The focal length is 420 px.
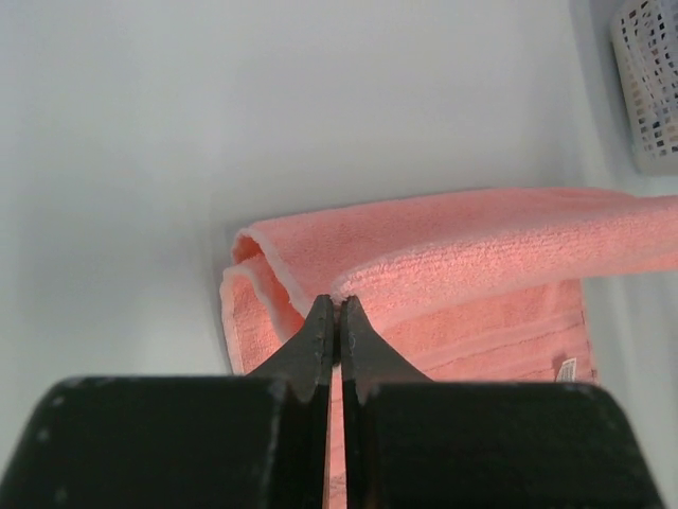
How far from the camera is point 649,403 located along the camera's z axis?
425 millimetres

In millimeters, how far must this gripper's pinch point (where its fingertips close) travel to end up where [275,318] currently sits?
69

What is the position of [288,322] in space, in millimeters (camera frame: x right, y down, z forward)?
(-27, 32, 205)

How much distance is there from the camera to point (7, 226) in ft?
0.637

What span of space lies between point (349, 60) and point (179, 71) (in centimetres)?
11.8

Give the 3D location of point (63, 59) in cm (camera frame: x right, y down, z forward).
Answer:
(-14.5, -10.3, 21.3)

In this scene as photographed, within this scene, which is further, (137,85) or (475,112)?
(475,112)

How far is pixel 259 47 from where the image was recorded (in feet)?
0.864

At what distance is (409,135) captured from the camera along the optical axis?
0.312 m

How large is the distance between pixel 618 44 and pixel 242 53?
0.430 meters

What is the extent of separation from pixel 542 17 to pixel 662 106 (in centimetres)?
15.9

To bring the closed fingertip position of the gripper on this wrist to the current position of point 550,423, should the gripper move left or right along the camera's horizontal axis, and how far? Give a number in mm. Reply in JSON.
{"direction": "right", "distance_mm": 18}

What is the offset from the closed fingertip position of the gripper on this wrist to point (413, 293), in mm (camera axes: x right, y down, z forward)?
(29, -4, 8)

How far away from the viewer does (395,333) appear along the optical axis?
0.277 m

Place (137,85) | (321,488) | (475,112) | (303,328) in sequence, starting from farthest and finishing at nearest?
(475,112) > (137,85) > (303,328) > (321,488)

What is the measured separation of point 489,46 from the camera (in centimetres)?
36.7

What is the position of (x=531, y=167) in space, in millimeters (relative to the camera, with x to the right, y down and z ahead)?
(172, -83, 376)

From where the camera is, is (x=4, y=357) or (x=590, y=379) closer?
(x=4, y=357)

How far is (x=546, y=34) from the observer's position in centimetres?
40.9

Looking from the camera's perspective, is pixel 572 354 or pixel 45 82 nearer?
pixel 45 82

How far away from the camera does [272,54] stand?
0.268 m

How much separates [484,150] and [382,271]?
0.245 metres

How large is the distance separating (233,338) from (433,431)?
0.704ft

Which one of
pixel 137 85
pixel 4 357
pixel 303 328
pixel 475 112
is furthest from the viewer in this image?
pixel 475 112

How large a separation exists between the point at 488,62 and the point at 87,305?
0.361 meters

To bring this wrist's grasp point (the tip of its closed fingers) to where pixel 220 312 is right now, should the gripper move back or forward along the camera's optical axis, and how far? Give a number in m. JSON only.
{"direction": "forward", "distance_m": 0.085}

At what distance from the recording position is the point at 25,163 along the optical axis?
0.657 feet
